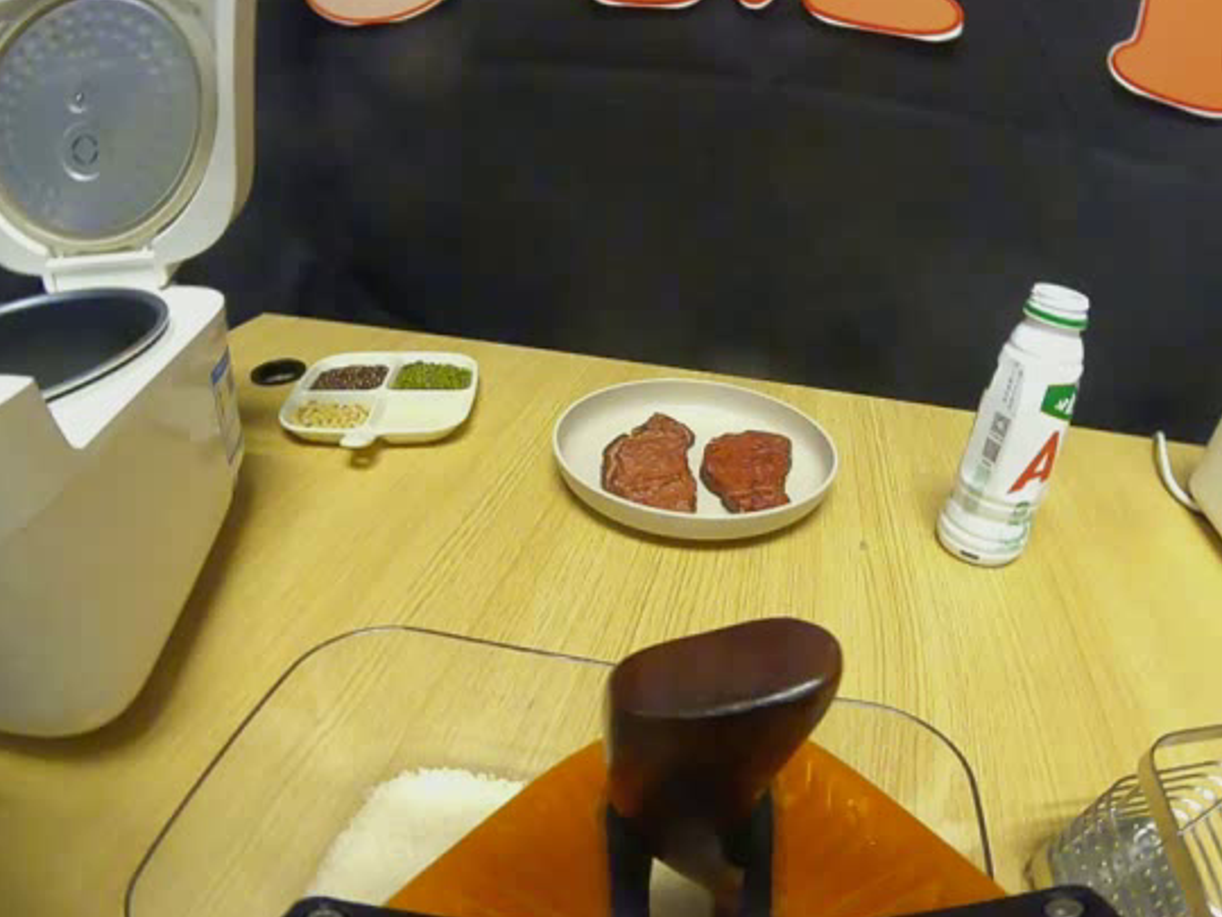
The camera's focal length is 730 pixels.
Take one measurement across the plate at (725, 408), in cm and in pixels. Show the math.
Real size: about 20.0 cm
Edges: (557, 459), (838, 459)
Apparent size = 838 - 557 = 281 px
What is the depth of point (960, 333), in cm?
69.1
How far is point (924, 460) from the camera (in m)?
0.560
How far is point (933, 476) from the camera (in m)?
0.538
